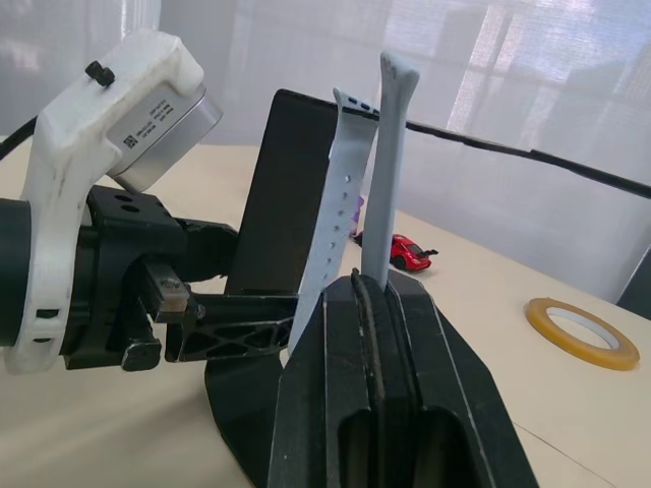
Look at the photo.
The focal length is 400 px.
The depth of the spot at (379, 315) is 71 millimeters.
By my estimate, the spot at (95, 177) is 119 millimeters from the camera.
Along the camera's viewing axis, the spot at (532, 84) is 669 millimeters out.
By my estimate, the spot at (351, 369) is 61 millimeters from the camera.
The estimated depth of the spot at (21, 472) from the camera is 158 millimeters.
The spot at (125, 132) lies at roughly 122 millimeters from the camera.
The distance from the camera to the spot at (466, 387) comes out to 61 millimeters.
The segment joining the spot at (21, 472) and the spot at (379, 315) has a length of 174 millimeters.
